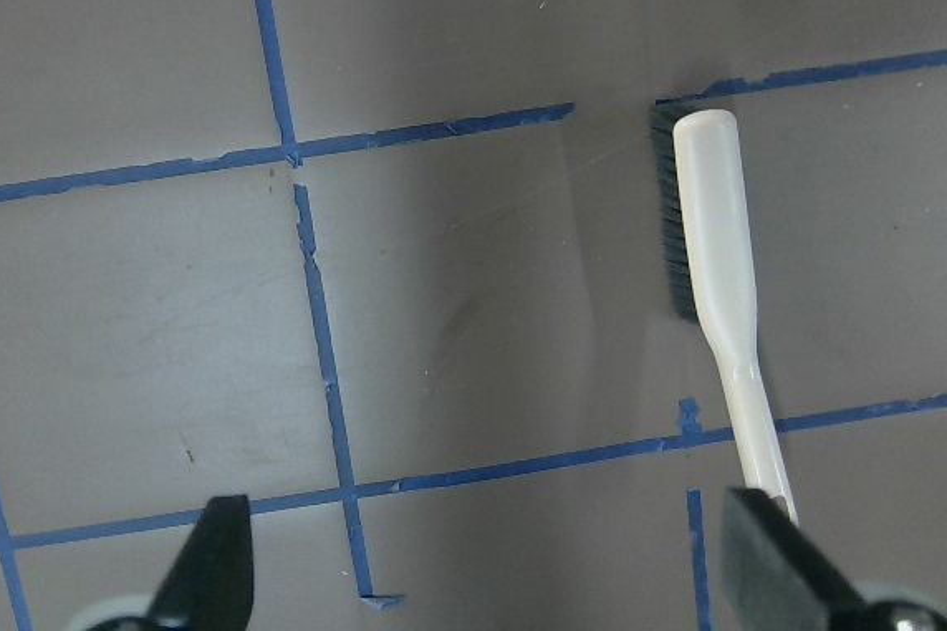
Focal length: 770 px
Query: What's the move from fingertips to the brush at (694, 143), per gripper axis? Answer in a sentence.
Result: I can touch the brush at (694, 143) with my fingertips by moving 14.8 centimeters right, 7.9 centimeters up and 31.0 centimeters forward.
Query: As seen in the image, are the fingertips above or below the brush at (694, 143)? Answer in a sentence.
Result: In the image, the fingertips are below the brush at (694, 143).
